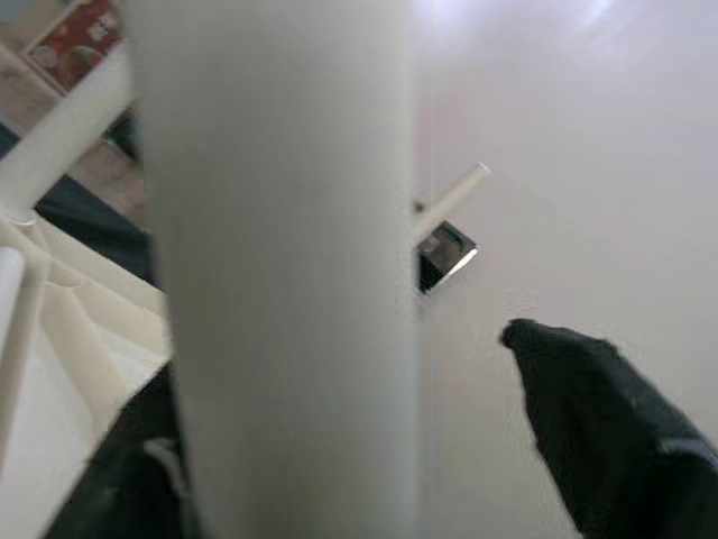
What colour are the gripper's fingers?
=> The gripper's fingers are black.
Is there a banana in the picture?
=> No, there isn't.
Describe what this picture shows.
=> A thick, pale post stands close to the camera between two dark gripper fingers, with an off-white ribbed piece at the left and a smooth pale surface at the right.
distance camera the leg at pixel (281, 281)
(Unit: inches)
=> 2.3
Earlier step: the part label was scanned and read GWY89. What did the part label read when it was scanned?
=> The part label read GWY89.
